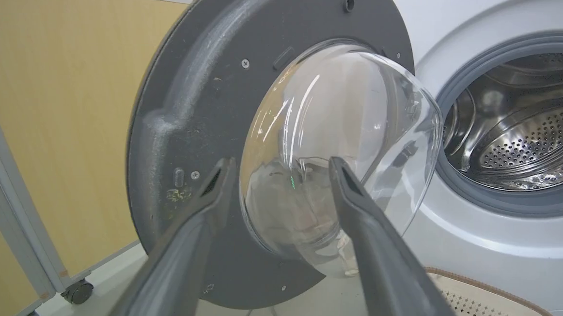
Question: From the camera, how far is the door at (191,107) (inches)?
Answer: The distance between the lens and the door at (191,107) is 7.4 inches.

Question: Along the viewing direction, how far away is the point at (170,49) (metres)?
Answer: Looking through the camera, the point at (170,49) is about 0.183 metres away.

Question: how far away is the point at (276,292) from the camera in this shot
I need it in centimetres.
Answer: The distance from the camera to the point at (276,292) is 32.9 centimetres.

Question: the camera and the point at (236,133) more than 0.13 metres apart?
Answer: yes

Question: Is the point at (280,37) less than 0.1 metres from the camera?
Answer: no

